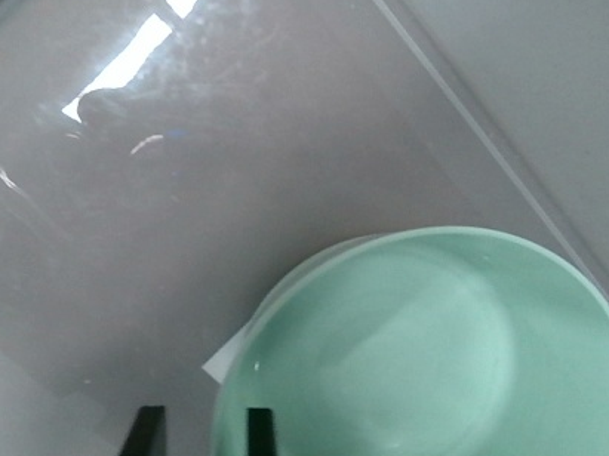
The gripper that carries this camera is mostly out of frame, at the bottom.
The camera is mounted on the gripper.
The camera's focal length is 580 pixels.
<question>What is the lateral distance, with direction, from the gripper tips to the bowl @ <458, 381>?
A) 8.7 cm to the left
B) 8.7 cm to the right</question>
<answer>B</answer>
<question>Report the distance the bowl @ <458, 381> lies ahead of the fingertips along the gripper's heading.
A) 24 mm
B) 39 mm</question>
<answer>B</answer>
